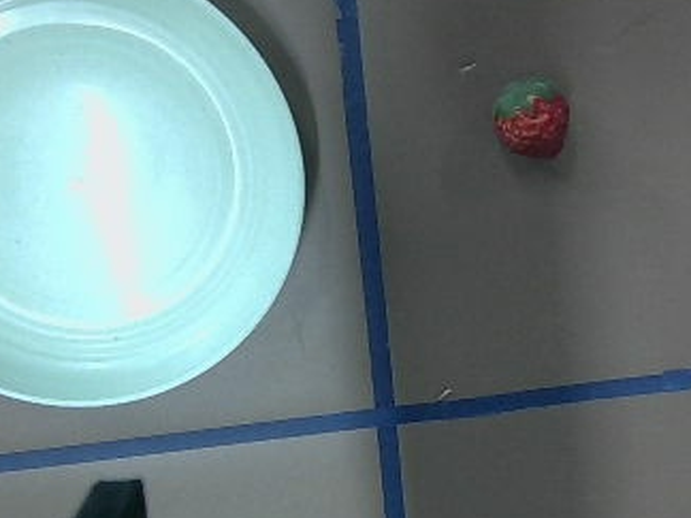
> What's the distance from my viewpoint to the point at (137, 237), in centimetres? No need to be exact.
45 cm
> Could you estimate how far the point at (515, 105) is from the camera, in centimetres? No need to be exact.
42 cm
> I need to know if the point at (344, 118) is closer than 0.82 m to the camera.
yes
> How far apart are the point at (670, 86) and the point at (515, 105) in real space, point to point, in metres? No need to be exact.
0.08 m
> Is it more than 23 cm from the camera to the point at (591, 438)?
yes
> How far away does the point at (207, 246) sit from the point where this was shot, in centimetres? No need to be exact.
45 cm
